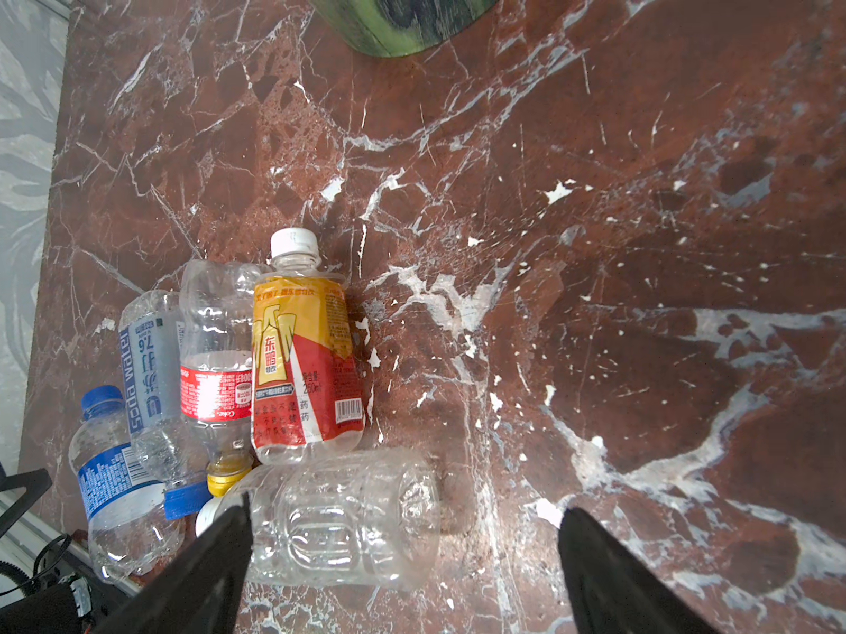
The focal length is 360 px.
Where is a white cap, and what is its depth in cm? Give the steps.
Pixel: (292, 241)
Edges: (270, 243), (316, 242)
Span in pixels = √((316 - 270)² + (243 - 242)²) = 46 px
Actual span ≈ 2.9 cm
Depth = focal length × actual span / span in pixels = 360 × 2.9 / 46 = 22.7 cm
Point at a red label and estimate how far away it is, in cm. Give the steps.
Pixel: (214, 392)
Edges: (214, 421), (216, 372)
Span in pixels = √((216 - 214)² + (421 - 372)²) = 49 px
Actual span ≈ 3.1 cm
Depth = focal length × actual span / span in pixels = 360 × 3.1 / 49 = 22.8 cm
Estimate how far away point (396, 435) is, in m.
0.226
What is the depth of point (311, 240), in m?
0.236
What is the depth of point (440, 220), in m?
0.223
